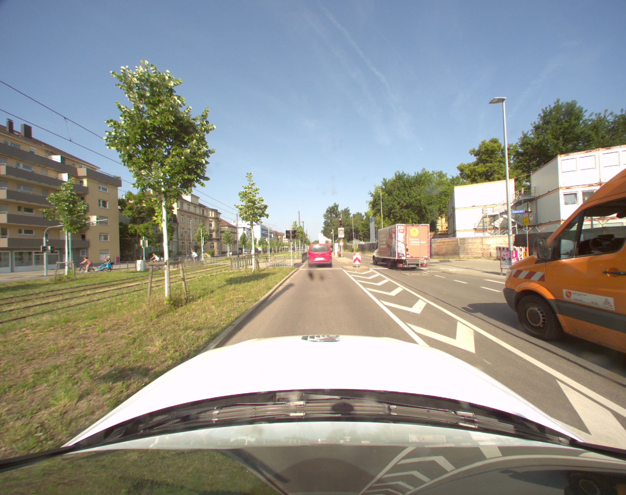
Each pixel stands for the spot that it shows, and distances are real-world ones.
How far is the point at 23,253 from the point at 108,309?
39195 mm

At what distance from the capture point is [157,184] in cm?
591

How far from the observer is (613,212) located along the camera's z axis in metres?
3.20

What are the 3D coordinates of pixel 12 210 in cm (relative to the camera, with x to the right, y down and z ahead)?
(-3722, -425, 2857)

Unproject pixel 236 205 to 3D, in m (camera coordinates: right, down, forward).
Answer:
(-5.14, -2.54, 14.94)

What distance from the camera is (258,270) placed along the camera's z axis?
14877 millimetres

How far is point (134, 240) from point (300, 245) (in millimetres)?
31667

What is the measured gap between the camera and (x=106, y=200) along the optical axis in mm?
39910

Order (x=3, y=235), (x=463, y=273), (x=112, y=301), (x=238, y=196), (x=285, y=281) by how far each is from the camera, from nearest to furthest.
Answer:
(x=112, y=301) → (x=285, y=281) → (x=463, y=273) → (x=238, y=196) → (x=3, y=235)

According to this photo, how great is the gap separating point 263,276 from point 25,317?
295 inches

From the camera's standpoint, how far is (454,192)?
3180cm

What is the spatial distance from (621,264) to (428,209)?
4424cm

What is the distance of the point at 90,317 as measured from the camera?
227 inches

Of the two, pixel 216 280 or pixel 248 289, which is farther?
pixel 216 280

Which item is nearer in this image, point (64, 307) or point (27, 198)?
point (64, 307)

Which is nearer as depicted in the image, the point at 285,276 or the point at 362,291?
the point at 362,291

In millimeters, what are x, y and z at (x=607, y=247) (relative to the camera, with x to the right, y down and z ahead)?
(3858, 19, 3112)

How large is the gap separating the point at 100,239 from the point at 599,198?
5354 cm

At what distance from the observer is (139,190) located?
5.69m

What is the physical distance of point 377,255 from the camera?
19.4 metres

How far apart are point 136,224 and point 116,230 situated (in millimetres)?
8244

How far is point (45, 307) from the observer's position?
7.47 metres

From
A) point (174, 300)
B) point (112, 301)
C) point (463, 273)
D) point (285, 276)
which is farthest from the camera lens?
point (463, 273)
